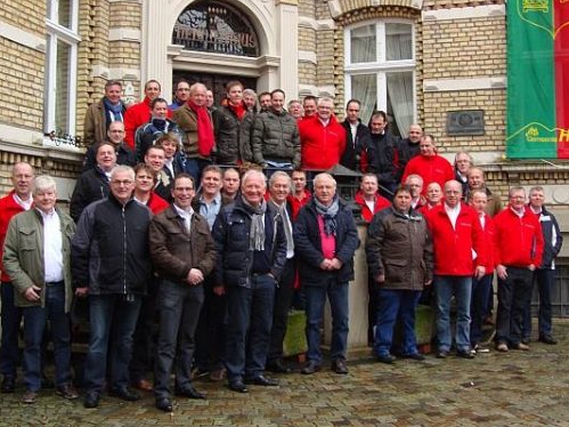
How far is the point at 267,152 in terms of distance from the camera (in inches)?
330

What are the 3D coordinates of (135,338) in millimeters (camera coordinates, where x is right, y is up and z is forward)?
(-1311, -1093, 6305)

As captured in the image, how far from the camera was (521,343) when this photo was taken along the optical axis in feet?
26.8

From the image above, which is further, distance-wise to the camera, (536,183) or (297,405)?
(536,183)

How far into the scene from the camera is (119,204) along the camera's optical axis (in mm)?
5726

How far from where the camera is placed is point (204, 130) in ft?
26.9

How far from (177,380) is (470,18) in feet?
25.2

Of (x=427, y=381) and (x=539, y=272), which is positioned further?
(x=539, y=272)

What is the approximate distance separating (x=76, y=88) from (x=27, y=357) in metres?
4.90

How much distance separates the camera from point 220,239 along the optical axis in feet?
20.1

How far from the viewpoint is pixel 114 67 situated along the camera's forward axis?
1016 cm

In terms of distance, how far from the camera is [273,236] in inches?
252

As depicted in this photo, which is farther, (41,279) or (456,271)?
(456,271)

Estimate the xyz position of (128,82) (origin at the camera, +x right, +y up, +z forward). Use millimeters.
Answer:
(-2246, 1877, 10210)

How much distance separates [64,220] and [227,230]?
1370 millimetres

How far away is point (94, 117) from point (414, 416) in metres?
4.95

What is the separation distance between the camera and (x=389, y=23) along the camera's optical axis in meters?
11.6

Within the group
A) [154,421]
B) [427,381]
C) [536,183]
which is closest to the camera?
[154,421]

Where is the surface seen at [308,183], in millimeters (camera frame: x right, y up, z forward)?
(281, 358, 8452)

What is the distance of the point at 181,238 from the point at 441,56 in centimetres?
677

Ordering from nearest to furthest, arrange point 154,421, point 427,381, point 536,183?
point 154,421, point 427,381, point 536,183

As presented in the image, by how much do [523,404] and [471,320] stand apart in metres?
2.44

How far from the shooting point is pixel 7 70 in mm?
7795
